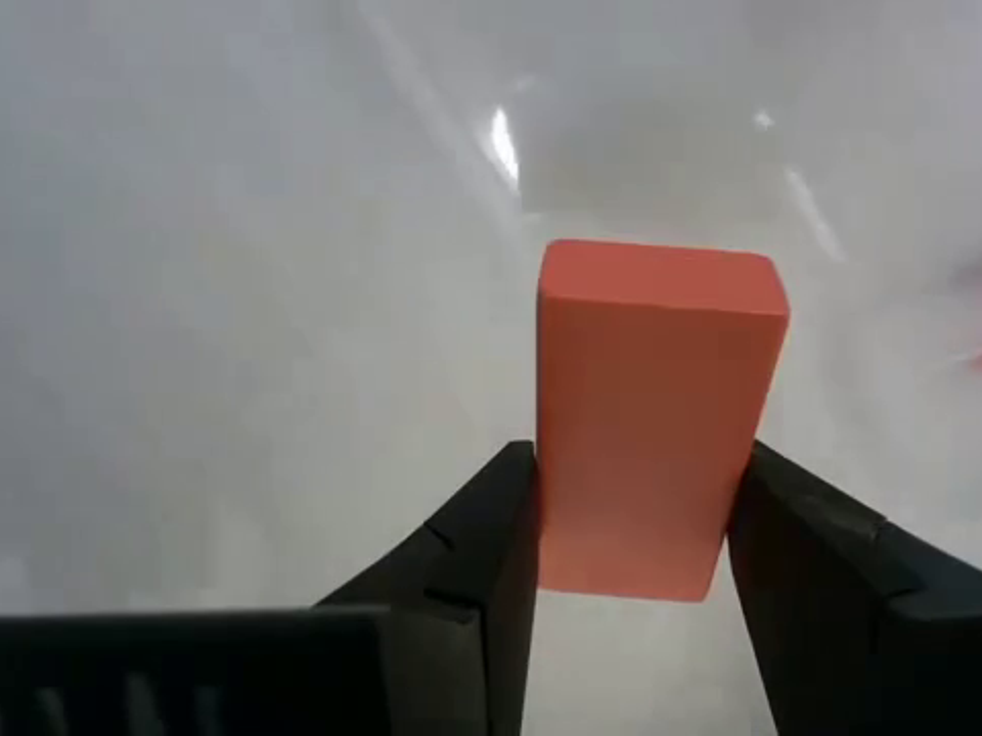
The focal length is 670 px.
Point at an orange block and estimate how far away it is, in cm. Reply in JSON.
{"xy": [661, 317], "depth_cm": 7.9}
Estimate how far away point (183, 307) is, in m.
0.284
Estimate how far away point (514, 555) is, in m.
0.076
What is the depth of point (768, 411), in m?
0.277
